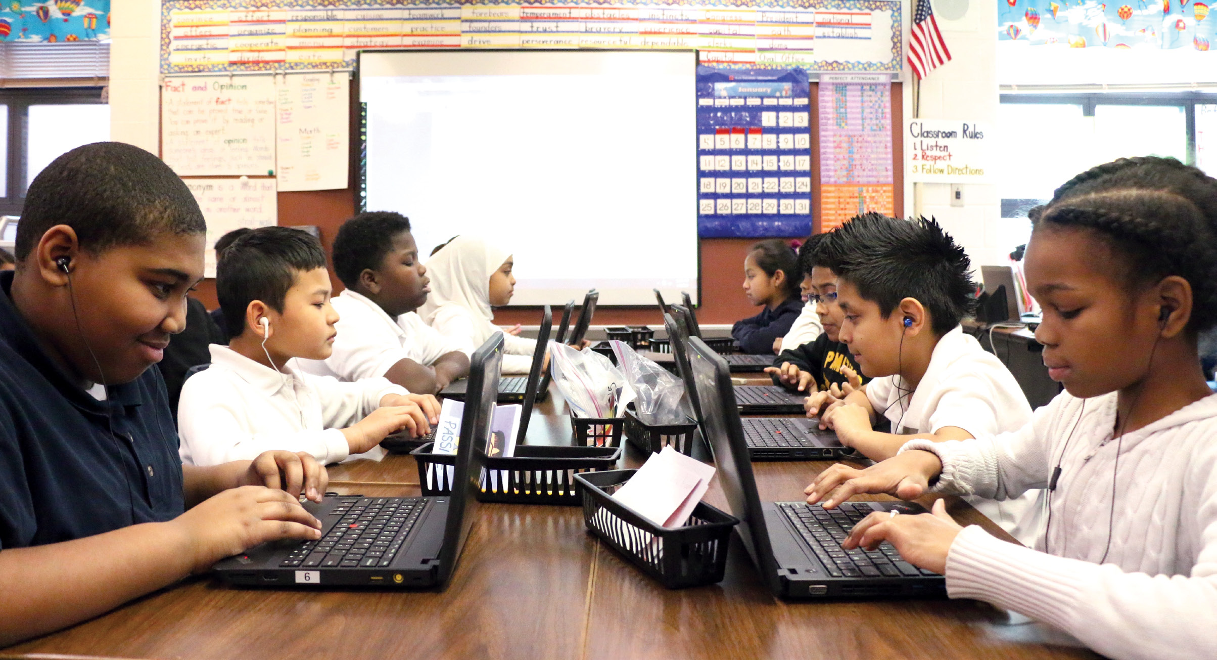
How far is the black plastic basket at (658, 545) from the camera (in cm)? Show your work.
Endpoints: (573, 478), (728, 549)
Real size ≈ 17.3 cm
Apparent size = √((728 - 573)² + (549 - 478)²) = 170 px
Focal length ≈ 780 px
Distance from the camera = focal length × real size / apparent size = 780 × 17.3 / 170 = 79.4 cm
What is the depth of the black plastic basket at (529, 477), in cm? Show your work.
Endpoints: (410, 452), (621, 456)
Real size ≈ 30.3 cm
Apparent size = √((621 - 410)² + (456 - 452)²) = 211 px
Distance from the camera = focal length × real size / apparent size = 780 × 30.3 / 211 = 112.0 cm
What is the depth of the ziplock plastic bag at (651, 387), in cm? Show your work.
Endpoints: (622, 341), (656, 425)
Real size ≈ 16.8 cm
Apparent size = √((656 - 622)² + (425 - 341)²) = 91 px
Distance from the camera = focal length × real size / apparent size = 780 × 16.8 / 91 = 144.0 cm
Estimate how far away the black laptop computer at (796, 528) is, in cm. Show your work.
Endpoints: (695, 381), (945, 595)
Real size ≈ 32.6 cm
Apparent size = √((945 - 695)² + (595 - 381)²) = 329 px
Distance from the camera = focal length × real size / apparent size = 780 × 32.6 / 329 = 77.3 cm
